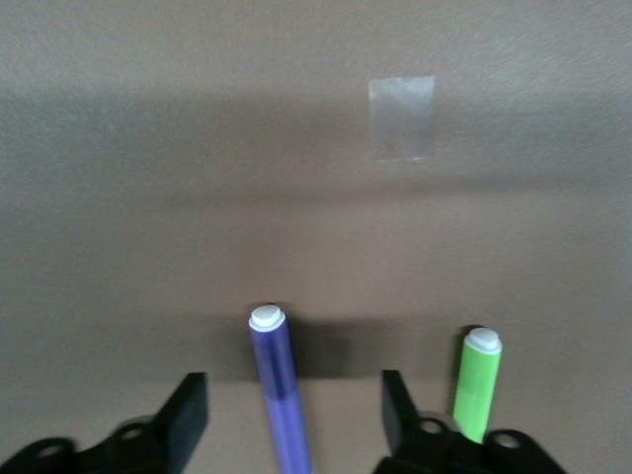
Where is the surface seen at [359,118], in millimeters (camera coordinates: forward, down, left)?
(140, -45, -15)

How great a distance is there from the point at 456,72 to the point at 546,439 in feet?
0.61

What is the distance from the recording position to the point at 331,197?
0.15 meters

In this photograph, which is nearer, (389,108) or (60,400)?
(389,108)

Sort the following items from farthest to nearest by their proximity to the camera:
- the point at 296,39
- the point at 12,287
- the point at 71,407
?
the point at 71,407
the point at 12,287
the point at 296,39

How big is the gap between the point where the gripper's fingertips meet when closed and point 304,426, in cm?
3.4

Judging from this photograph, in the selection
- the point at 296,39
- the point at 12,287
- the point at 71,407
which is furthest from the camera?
the point at 71,407

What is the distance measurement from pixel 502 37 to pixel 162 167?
0.429 ft

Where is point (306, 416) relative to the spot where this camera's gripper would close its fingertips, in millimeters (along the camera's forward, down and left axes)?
(19, 22, -4)

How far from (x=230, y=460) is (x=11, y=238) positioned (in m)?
0.14

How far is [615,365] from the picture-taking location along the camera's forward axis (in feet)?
0.59

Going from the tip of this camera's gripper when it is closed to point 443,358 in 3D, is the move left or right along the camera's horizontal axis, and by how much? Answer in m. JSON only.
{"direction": "right", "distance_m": 0.068}

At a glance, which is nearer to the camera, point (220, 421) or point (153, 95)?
point (153, 95)

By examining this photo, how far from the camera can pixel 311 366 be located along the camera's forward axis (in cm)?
17.5

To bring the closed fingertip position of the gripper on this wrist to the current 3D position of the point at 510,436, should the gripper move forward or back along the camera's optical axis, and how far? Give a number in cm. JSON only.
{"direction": "back", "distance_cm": 6.3}

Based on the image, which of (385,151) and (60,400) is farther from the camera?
(60,400)

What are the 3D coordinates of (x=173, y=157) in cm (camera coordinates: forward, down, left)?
(14.2, -3.1, 5.4)

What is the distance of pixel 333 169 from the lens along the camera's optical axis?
146mm

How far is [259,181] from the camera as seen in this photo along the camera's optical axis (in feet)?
0.48

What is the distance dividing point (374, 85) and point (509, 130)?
0.178ft

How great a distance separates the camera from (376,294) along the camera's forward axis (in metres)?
0.16

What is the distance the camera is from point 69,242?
0.494 feet

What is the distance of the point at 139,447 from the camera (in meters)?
0.10

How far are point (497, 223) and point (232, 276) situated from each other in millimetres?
111

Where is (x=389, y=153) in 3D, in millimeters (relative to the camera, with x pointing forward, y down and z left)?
(145, -33, -27)

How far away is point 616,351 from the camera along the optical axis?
17.8cm

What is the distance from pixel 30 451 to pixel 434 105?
16.3cm
